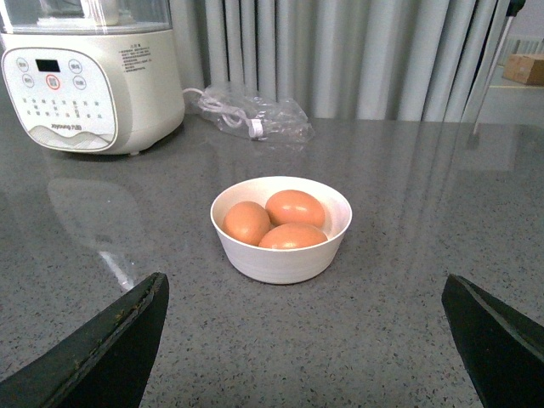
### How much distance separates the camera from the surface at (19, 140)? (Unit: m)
Approximately 0.57 m.

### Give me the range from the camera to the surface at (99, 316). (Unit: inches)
3 in.

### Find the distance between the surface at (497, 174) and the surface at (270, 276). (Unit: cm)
I get 38 cm.

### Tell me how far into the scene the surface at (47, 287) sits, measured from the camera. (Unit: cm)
I'd say 27 cm.

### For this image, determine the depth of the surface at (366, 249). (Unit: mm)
313 mm or so.

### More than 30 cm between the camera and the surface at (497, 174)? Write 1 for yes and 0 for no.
1

